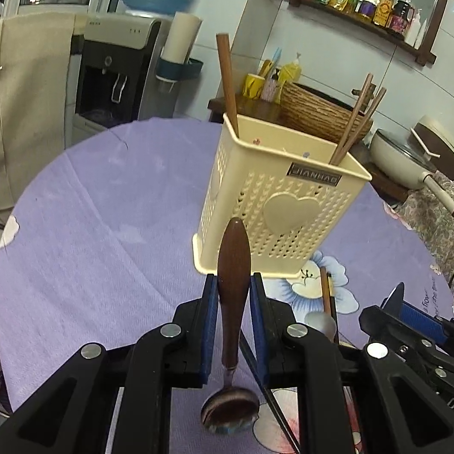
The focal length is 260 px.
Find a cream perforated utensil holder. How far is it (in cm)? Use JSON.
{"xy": [274, 179], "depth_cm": 21.0}
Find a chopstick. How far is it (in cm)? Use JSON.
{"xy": [222, 38], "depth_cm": 19.2}
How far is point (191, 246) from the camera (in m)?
0.304
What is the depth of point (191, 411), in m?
0.162
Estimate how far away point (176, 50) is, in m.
0.693
